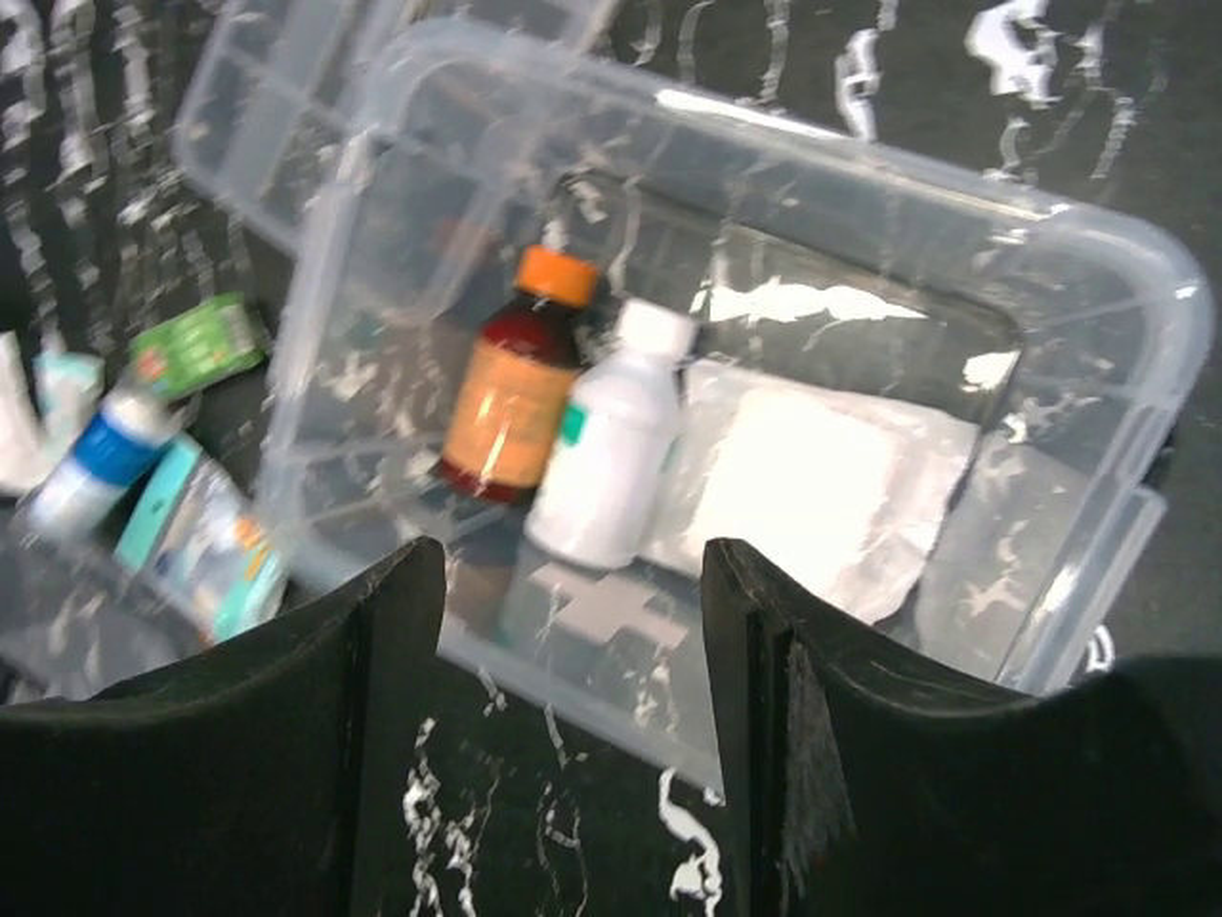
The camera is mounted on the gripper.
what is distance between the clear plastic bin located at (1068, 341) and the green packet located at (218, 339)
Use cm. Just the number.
35.8
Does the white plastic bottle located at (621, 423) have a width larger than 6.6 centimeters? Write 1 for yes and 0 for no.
0
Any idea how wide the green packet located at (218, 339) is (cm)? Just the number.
3.5
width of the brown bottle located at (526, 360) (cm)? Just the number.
3.8
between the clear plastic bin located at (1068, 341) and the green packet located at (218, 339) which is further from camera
green packet
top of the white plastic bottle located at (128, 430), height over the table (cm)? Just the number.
3.6
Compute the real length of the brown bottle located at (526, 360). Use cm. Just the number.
9.7
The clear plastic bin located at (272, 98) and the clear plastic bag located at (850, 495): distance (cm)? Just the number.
31.6
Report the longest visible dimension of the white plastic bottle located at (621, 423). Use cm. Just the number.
10.0
